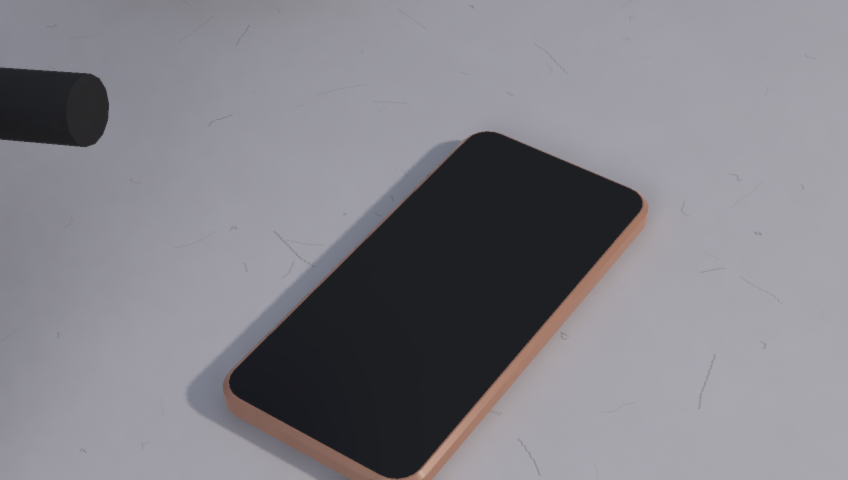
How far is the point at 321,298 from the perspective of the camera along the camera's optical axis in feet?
1.659

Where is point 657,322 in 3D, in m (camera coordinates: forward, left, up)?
(0.507, -0.073, -0.026)

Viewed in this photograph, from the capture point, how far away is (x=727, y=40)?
611mm

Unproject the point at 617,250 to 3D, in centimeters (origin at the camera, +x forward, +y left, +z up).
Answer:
(52.2, -6.2, -0.3)

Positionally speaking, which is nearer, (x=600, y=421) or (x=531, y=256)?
(x=600, y=421)

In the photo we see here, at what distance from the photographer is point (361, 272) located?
1.685 ft

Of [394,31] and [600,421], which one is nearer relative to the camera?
[600,421]

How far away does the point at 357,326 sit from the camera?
19.56 inches

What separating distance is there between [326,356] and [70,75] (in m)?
0.113

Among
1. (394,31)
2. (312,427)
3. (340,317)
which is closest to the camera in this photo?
(312,427)

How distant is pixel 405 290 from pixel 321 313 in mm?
28

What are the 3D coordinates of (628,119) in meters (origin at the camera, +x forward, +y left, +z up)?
(0.579, -0.073, 0.043)

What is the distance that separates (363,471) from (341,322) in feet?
0.188

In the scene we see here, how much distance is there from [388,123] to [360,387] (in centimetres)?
13.2

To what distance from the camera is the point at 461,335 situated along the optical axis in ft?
1.619

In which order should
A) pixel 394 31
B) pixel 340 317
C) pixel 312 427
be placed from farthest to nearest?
pixel 394 31
pixel 340 317
pixel 312 427

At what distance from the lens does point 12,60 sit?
60.9cm

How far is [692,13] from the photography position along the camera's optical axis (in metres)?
0.624

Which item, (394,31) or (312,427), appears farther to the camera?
(394,31)

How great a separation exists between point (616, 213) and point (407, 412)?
4.24 inches

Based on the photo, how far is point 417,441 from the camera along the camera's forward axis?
1.523 feet

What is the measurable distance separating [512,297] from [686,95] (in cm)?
12.8

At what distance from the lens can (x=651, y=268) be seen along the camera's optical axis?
525 millimetres
